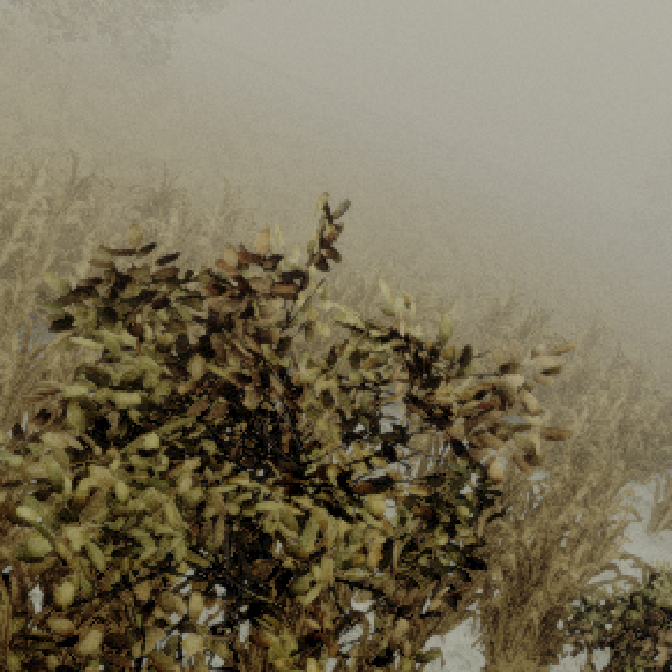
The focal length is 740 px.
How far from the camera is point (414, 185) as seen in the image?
32.1 m

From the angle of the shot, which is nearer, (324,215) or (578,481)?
(324,215)

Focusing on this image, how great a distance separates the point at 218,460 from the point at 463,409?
59.3 inches

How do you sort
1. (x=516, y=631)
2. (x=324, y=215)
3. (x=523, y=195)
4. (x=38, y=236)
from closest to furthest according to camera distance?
1. (x=324, y=215)
2. (x=516, y=631)
3. (x=38, y=236)
4. (x=523, y=195)

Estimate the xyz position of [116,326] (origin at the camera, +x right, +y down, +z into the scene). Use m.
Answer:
(-1.35, -0.09, 4.73)

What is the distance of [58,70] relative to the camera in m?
21.4

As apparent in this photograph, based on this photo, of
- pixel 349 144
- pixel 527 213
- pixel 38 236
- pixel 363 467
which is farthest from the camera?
pixel 527 213

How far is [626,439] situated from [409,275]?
861 centimetres

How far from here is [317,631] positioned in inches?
179

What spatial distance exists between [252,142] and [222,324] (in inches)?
823

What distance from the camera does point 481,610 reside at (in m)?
8.32

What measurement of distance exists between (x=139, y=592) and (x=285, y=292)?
1760 mm

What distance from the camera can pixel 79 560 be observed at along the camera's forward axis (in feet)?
11.0

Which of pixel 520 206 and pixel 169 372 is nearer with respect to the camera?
pixel 169 372

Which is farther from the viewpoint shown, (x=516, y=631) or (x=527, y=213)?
(x=527, y=213)

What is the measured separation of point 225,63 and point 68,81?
2500 centimetres

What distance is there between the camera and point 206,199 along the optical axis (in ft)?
55.3

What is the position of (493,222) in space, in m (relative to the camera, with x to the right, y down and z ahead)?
(7.02, -5.14, 31.93)

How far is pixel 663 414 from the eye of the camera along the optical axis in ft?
46.4

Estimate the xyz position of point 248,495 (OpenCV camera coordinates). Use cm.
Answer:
(-40, 72, 364)

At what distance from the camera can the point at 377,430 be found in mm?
4976
